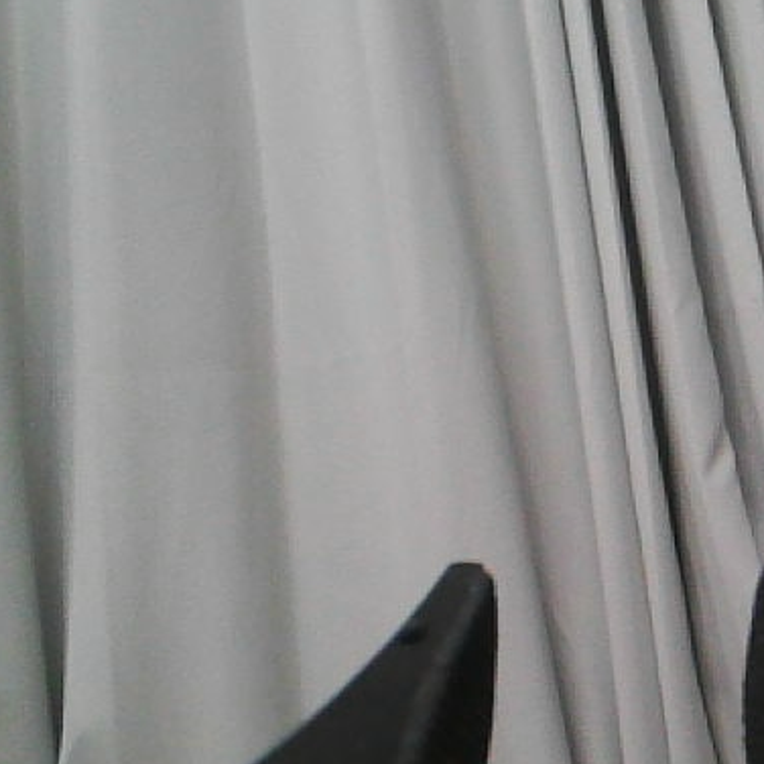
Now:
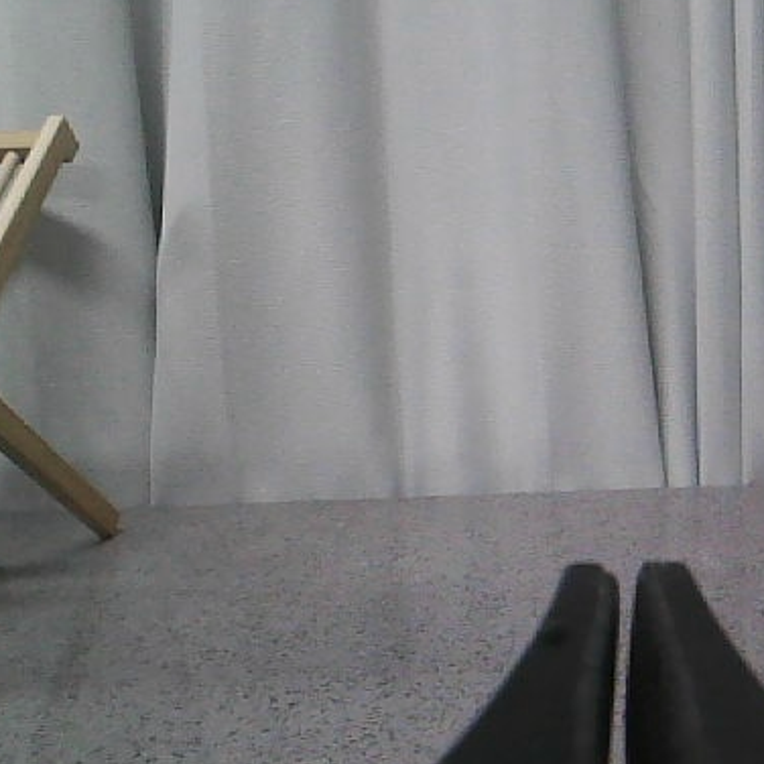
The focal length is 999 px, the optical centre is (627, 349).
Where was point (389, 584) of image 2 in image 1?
out of view
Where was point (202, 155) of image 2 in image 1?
[103, 671]
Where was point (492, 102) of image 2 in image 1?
[403, 573]
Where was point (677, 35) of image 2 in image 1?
[580, 491]
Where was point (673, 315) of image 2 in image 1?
out of view
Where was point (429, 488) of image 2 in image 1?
out of view
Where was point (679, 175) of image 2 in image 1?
[593, 624]
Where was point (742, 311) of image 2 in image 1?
[668, 763]
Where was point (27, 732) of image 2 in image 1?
out of view
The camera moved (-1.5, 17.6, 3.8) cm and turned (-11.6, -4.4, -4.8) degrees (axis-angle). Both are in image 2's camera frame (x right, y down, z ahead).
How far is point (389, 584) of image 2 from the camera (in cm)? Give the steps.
In image 1: out of view, so can't triangulate
Depth ≈ 58.6 cm
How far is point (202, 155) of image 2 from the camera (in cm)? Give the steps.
In image 1: (103, 671)
Lens distortion: small
With the camera's turn undone = (103, 671) rotated by (11.6, 4.4, 4.8) degrees = (200, 413)
Parallax in y = 413 - 155 = 258 px
Pixels from centre = 413 - 349 = 64 px
Depth = (focal length · move down - pixels from centre · move ahead) / parallax = (999 · 17.6 - 64 · 3.8) / 258 = (17582.4 - 243.2) / 258 = 17339.2 / 258 = 67.2 cm
